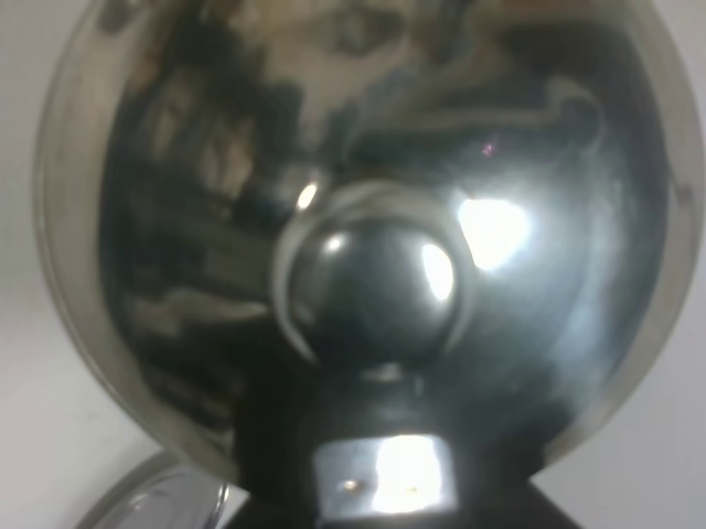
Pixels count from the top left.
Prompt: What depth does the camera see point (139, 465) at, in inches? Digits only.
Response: 10.7

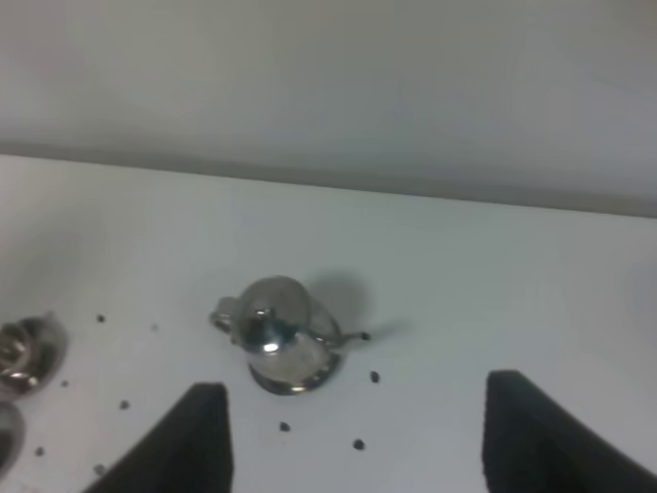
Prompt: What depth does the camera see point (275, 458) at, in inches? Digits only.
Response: 21.8

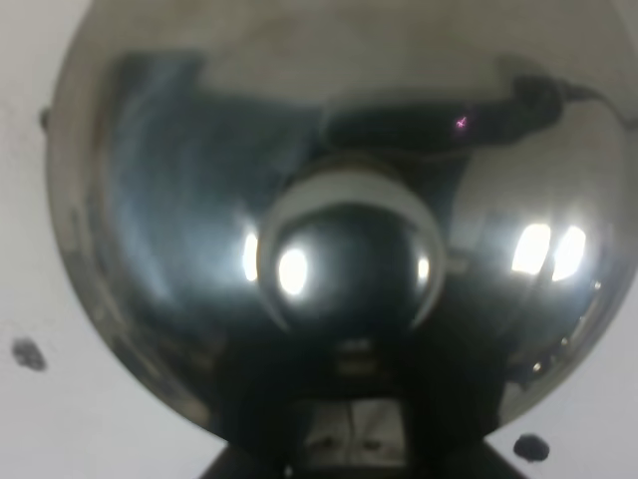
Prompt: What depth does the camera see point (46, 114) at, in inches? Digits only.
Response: 6.9

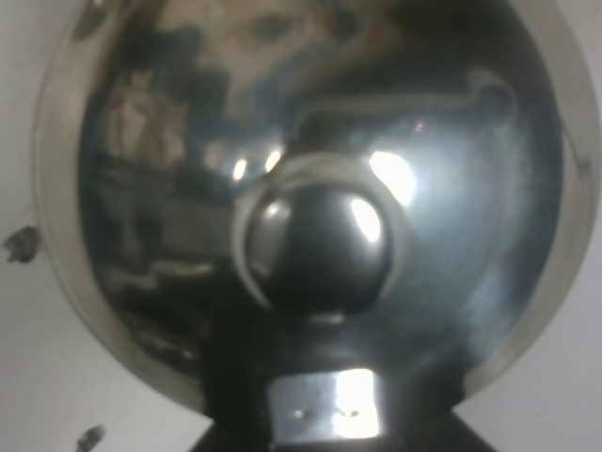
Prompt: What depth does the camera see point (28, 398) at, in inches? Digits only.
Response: 7.1

